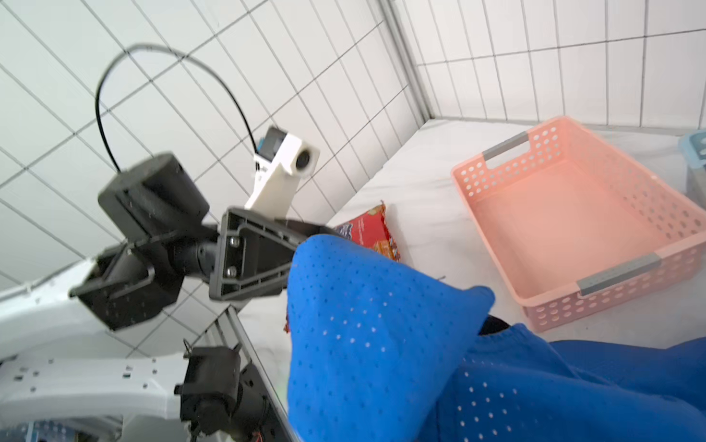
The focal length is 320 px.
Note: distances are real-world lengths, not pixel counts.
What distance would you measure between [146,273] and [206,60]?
0.471m

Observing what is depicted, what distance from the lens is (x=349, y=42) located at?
2.553 ft

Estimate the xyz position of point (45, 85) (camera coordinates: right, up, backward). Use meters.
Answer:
(-0.464, 0.192, -0.522)

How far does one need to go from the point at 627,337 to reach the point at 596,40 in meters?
0.459

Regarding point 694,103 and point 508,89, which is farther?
point 508,89

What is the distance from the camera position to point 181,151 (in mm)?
642

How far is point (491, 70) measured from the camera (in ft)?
2.328

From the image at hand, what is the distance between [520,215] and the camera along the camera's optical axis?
1.729 feet

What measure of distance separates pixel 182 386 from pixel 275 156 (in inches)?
12.73

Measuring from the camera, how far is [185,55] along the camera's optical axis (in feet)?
1.992

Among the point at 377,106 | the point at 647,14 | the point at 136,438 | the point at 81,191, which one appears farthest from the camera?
the point at 377,106

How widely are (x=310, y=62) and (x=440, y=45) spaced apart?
12.60 inches

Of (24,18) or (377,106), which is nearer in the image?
(24,18)

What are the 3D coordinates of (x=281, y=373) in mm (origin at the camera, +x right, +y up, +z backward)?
(-124, -249, -578)

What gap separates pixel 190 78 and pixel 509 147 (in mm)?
594

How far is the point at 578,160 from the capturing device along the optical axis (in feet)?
1.715

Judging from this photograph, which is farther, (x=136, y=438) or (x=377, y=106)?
(x=377, y=106)

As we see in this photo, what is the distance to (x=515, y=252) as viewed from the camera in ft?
1.597

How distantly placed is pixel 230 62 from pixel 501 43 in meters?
0.554

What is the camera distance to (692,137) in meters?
0.372

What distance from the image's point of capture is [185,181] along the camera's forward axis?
292 millimetres

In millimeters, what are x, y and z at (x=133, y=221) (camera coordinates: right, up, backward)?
(-180, 0, -280)

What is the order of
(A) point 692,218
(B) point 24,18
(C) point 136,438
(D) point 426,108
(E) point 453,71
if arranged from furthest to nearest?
(D) point 426,108
(E) point 453,71
(C) point 136,438
(B) point 24,18
(A) point 692,218
